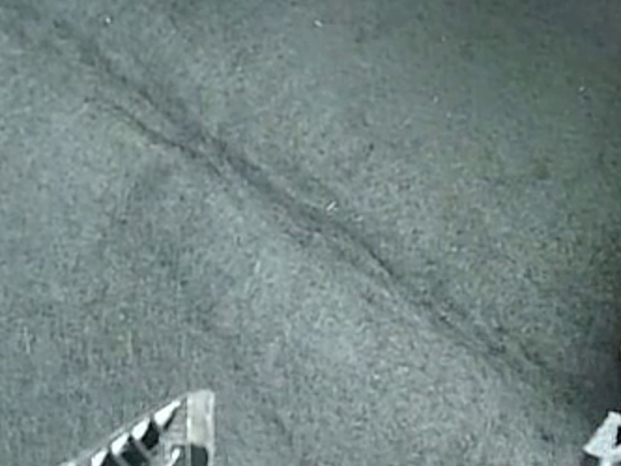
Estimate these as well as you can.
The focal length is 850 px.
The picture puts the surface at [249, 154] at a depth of twenty-one centimetres.
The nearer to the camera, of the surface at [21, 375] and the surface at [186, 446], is the surface at [186, 446].
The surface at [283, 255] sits twenty centimetres from the camera.
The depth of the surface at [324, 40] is twenty-three centimetres.
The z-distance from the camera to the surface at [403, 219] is twenty-two centimetres.
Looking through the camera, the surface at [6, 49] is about twenty centimetres away.
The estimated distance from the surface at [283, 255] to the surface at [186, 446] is nine centimetres.
